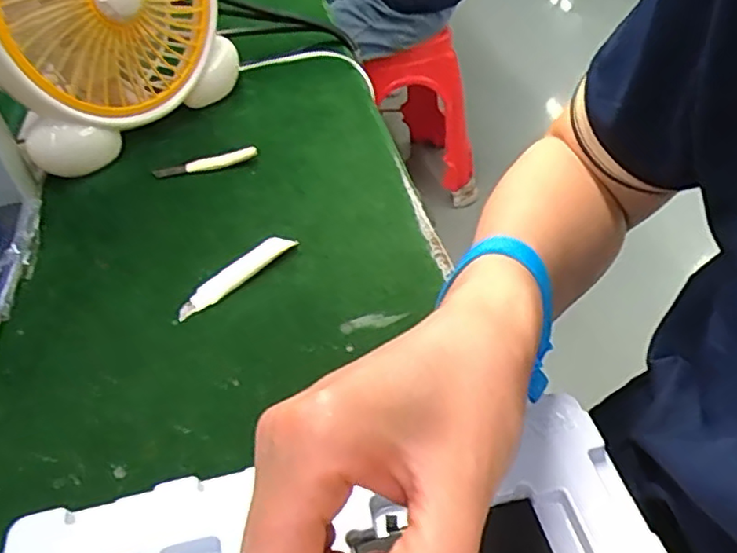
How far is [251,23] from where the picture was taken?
660 millimetres

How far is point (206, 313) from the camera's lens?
0.40 meters

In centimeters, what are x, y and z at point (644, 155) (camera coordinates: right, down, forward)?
(13.7, -6.0, 31.2)

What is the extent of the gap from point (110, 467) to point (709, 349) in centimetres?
31.1

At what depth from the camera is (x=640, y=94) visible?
292 millimetres

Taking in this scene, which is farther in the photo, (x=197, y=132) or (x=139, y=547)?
(x=197, y=132)

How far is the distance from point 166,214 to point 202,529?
278 millimetres

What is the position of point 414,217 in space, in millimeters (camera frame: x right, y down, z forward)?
(33, -43, 461)

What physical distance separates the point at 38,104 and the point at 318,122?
0.23 metres

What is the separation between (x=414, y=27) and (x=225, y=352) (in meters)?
1.14

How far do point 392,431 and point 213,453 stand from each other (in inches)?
7.38

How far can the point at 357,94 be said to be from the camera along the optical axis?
1.972 ft

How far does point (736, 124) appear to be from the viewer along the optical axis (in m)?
0.25

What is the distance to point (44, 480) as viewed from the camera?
0.33 metres

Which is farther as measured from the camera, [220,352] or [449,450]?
[220,352]

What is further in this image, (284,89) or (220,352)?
(284,89)

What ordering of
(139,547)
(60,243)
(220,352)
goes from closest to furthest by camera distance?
(139,547) < (220,352) < (60,243)

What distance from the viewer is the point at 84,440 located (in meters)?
0.34

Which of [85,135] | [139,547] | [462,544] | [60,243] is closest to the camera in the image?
[462,544]

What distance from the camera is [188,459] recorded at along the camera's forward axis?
33.1cm

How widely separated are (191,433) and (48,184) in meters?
0.28

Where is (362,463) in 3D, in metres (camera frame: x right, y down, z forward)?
(-0.002, 0.050, 0.168)

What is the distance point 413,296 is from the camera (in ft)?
1.32
